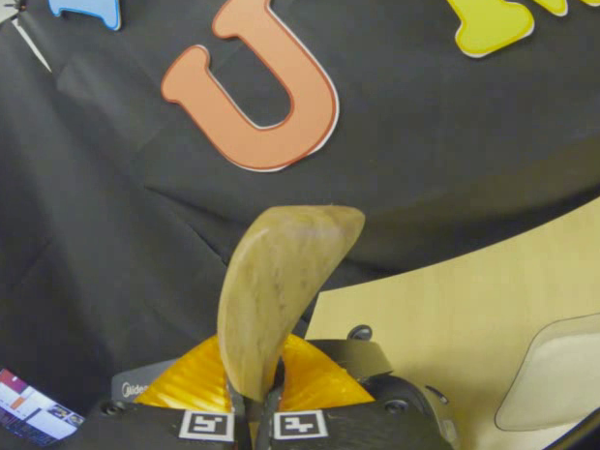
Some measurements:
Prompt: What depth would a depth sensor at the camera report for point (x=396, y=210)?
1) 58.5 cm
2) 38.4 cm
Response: 1

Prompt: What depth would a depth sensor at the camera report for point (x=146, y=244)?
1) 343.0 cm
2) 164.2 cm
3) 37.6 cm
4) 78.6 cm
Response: 4

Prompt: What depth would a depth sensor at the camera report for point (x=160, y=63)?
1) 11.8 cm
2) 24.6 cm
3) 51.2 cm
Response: 3

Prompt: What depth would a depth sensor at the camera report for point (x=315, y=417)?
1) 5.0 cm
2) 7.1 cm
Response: 2

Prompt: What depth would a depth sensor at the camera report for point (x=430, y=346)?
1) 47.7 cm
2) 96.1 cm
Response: 1

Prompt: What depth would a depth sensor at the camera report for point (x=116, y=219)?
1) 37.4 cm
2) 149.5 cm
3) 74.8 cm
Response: 3

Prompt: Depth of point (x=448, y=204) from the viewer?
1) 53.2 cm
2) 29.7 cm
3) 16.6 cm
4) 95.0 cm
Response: 1

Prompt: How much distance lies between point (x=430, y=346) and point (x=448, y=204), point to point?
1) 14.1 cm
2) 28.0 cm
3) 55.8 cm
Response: 2

